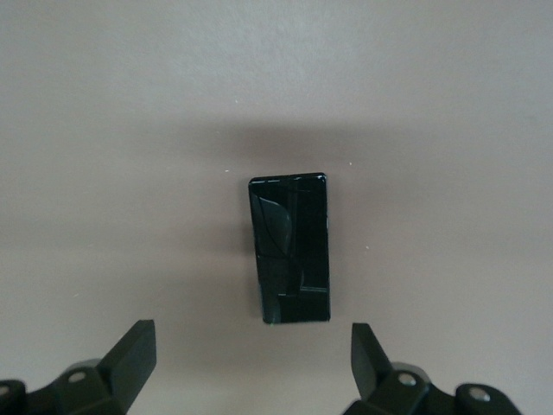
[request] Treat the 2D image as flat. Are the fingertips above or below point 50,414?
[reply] The fingertips appear above point 50,414 in the 2D image.
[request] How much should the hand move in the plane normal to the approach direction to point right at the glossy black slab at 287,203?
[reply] In gripper coordinates, pointing the fingers straight at the glossy black slab at 287,203 calls for a shift of 20 mm right and 47 mm up.
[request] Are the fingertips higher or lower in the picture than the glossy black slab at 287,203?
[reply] In the picture, the fingertips appear lower than the glossy black slab at 287,203.
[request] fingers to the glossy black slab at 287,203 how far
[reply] The distance separating the glossy black slab at 287,203 from the fingertips is 159 mm.
